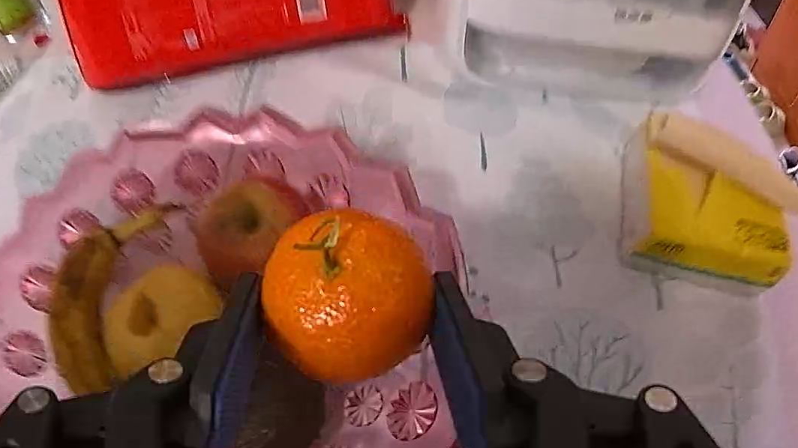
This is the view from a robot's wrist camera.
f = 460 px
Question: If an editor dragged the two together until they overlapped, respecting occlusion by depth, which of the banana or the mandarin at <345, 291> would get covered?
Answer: the banana

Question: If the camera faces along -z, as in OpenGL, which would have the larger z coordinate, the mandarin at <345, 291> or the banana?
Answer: the mandarin

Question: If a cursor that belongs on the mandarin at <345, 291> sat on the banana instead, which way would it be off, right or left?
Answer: left

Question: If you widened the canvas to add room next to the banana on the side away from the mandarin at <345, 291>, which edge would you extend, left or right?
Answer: left

